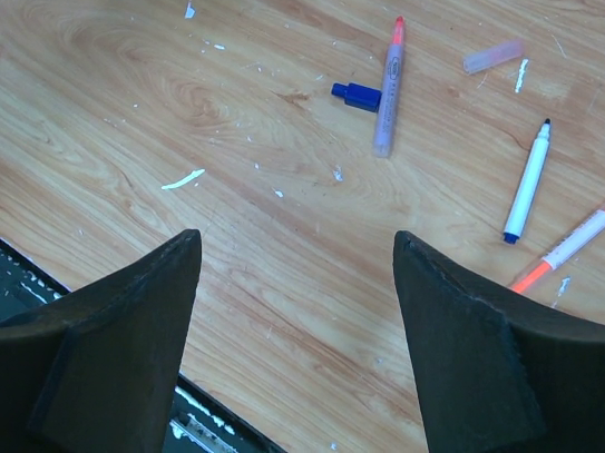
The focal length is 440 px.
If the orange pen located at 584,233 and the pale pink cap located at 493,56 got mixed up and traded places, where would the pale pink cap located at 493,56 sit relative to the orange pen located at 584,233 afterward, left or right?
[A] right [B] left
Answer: A
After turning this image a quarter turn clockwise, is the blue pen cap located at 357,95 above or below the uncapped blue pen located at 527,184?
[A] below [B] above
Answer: B
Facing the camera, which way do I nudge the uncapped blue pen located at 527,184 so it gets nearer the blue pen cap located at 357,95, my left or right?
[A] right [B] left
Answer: A
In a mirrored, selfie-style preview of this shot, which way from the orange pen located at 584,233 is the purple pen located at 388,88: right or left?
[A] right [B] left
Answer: A
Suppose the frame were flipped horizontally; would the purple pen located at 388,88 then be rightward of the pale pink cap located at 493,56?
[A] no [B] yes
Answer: B
